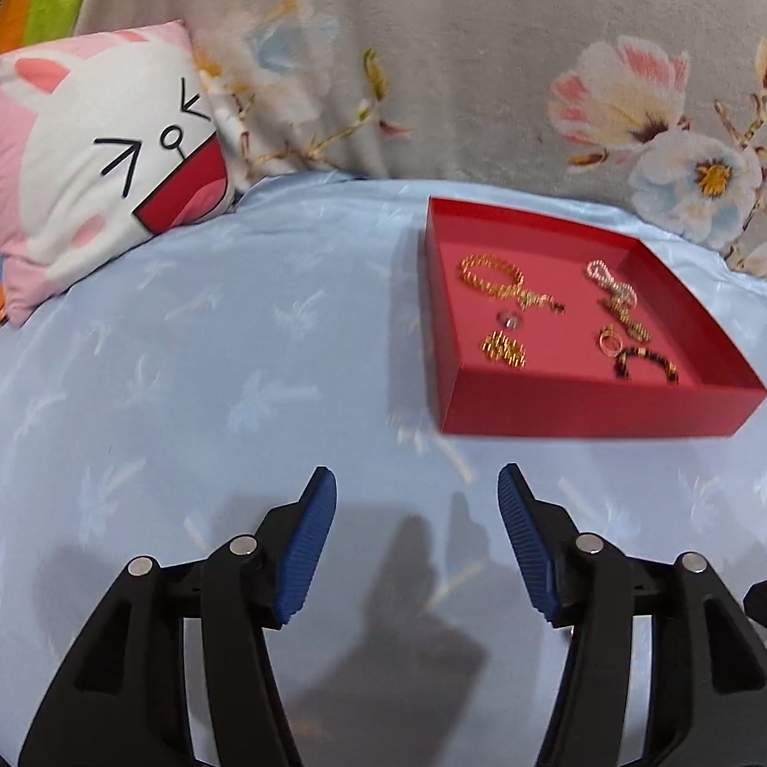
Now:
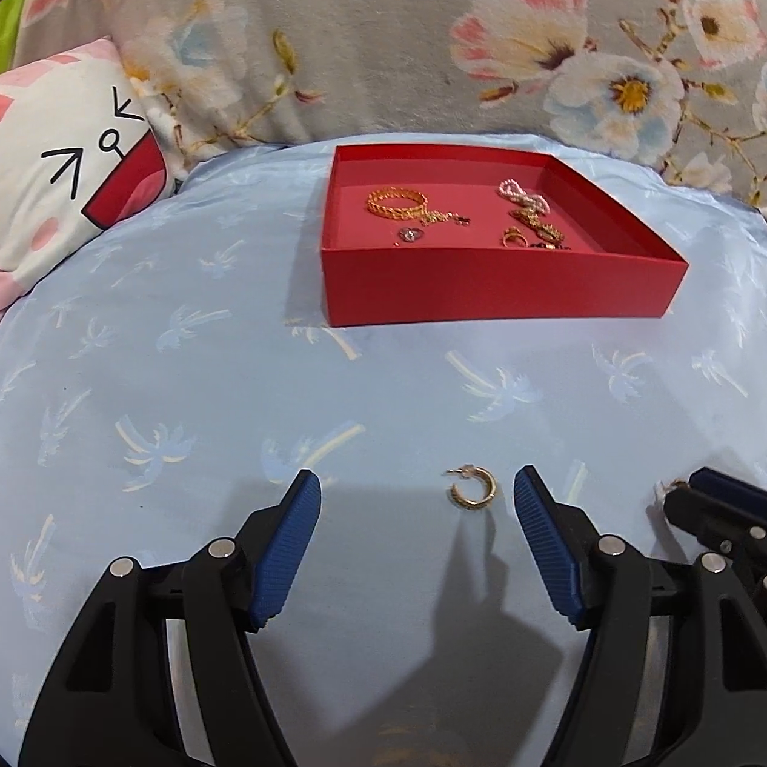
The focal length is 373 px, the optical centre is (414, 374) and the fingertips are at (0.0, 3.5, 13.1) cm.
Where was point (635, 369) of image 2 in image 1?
[711, 497]
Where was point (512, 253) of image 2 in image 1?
[626, 386]
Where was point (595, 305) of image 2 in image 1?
[679, 425]
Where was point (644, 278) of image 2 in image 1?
[727, 404]
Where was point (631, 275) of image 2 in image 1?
[717, 402]
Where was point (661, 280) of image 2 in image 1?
[741, 405]
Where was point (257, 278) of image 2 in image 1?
[348, 352]
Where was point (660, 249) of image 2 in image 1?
[742, 371]
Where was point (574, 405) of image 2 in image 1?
[664, 538]
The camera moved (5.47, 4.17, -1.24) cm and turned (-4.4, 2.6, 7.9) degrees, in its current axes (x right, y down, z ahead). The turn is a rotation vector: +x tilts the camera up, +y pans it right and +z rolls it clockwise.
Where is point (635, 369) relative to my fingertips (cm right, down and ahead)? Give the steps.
Match in image 1: (711, 497)
Lens distortion: too large to triangulate
Estimated depth: about 19.6 cm
Right of the camera: about 13.2 cm
Down from the camera: about -0.3 cm
From the fingertips = (right, down, depth) - fingertips = (13.2, -0.3, 19.6) - (0.0, 3.5, 13.1) = (13.2, -3.8, 6.5) cm
Is that point where the fingertips would close? no
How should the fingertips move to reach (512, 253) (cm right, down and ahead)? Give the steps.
Match in image 1: (626, 386)
Lens distortion: too large to triangulate
Estimated depth: about 18.2 cm
Right of the camera: about 5.1 cm
Down from the camera: about -6.3 cm
From the fingertips = (right, down, depth) - fingertips = (5.1, -6.3, 18.2) - (0.0, 3.5, 13.1) = (5.1, -9.8, 5.1) cm
Is that point where the fingertips would close? no
